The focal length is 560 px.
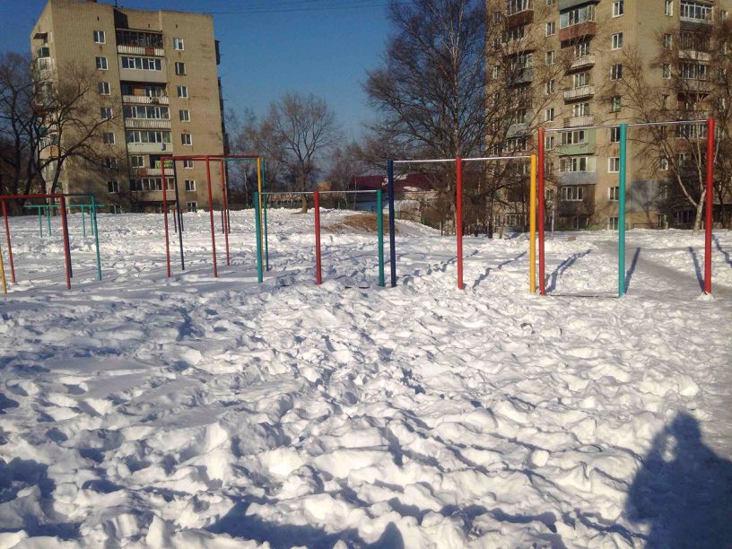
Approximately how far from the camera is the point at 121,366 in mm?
4773

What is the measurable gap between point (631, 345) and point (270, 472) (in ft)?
12.8

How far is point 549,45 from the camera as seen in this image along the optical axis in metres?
23.7

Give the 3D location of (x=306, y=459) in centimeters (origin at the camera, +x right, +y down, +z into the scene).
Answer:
(-34, 107, 325)

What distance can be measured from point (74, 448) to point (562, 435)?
295 centimetres

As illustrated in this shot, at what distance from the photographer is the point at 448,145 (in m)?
22.2

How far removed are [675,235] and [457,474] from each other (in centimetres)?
2028

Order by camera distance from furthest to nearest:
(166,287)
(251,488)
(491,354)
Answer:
(166,287)
(491,354)
(251,488)

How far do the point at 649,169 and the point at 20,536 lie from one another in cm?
4146

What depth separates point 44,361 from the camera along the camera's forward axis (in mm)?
4809

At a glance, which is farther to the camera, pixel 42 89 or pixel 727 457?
pixel 42 89

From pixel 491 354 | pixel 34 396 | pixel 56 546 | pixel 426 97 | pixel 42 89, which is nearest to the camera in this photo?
pixel 56 546

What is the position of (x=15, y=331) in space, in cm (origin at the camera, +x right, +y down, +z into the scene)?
(-354, 58, 568)

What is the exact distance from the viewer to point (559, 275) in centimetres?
991

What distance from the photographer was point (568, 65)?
21.5m

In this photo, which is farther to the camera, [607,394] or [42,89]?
[42,89]

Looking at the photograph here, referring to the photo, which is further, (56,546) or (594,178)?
(594,178)

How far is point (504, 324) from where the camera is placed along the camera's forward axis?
650 cm

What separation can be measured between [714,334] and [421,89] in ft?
58.1

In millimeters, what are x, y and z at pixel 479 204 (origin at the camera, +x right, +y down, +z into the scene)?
(4775, -2925, 23656)

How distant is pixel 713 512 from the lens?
9.02ft

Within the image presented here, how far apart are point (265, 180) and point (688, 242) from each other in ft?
125

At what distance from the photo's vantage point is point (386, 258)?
39.2 ft
